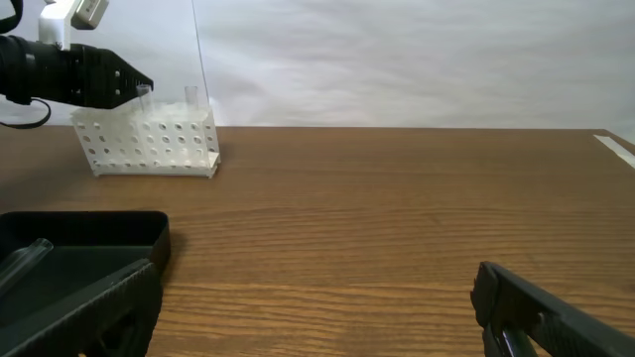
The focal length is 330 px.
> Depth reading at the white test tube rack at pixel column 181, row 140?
Roughly 0.455 metres.
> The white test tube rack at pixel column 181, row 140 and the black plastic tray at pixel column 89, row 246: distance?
Roughly 0.175 metres.
